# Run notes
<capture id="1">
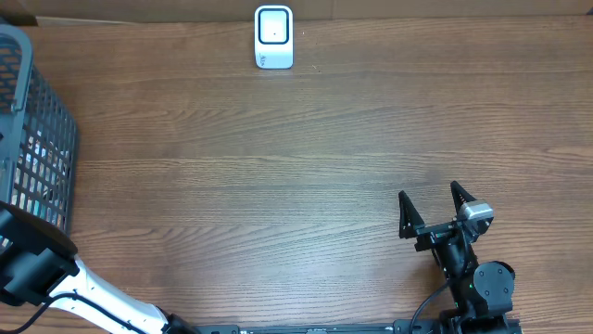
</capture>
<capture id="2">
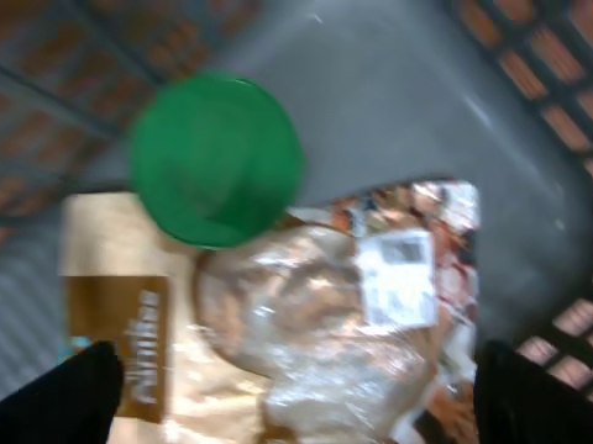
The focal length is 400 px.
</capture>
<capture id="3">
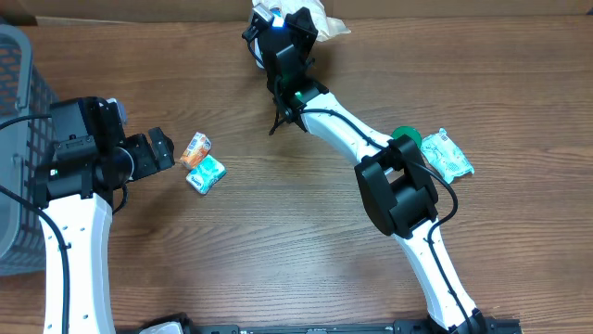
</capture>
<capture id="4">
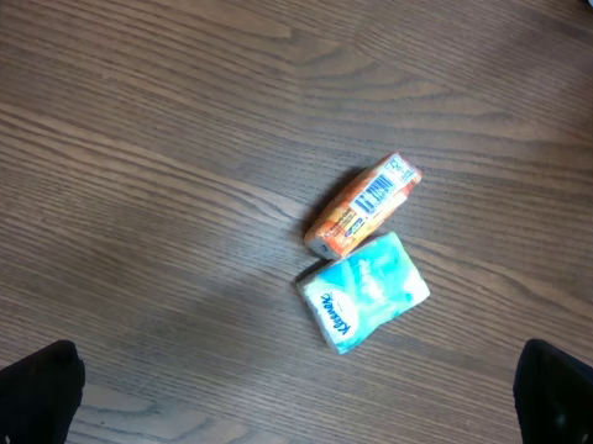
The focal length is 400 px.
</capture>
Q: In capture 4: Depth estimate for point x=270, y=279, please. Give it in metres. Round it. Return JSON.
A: {"estimate_m": 0.28}
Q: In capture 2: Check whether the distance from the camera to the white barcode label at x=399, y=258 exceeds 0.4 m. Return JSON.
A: {"estimate": false}
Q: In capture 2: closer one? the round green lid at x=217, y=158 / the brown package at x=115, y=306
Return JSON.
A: {"estimate": "round green lid"}
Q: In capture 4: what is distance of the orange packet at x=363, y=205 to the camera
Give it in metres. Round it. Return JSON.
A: {"estimate_m": 0.25}
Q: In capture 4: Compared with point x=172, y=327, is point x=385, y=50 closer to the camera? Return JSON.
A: {"estimate": false}
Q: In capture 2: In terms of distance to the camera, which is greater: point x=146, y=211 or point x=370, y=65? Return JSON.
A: {"estimate": "point x=370, y=65"}
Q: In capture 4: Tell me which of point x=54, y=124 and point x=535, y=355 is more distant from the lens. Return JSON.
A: {"estimate": "point x=54, y=124"}
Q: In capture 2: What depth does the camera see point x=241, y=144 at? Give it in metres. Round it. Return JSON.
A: {"estimate_m": 0.15}
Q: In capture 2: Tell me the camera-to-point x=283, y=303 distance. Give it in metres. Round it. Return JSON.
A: {"estimate_m": 0.21}
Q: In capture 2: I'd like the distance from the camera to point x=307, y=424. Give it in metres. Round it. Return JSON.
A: {"estimate_m": 0.20}
